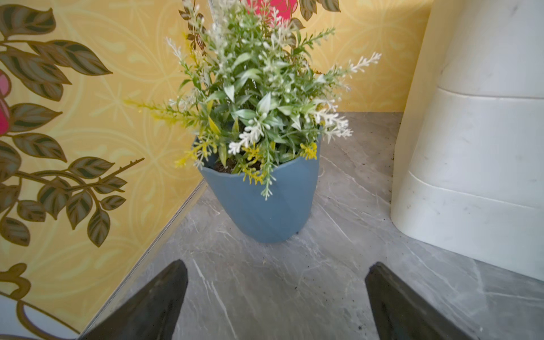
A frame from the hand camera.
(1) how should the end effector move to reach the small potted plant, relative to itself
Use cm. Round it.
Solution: left: 1 cm, up: 6 cm, forward: 7 cm
